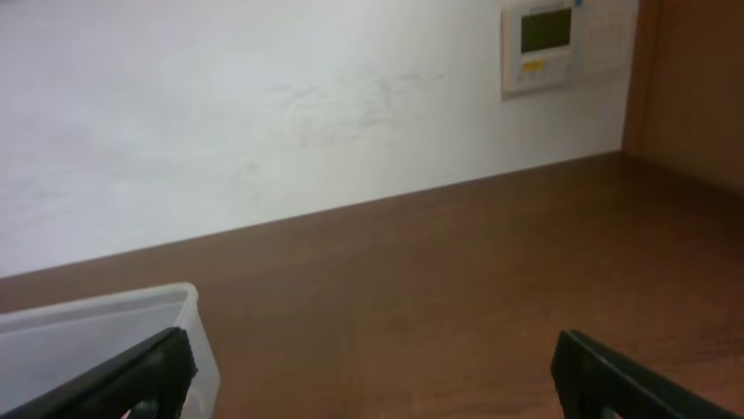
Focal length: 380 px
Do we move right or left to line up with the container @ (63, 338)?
Left

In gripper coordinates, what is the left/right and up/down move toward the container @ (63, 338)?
254 millimetres left and 155 millimetres down

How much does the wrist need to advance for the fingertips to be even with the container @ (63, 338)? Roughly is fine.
Approximately 163 millimetres

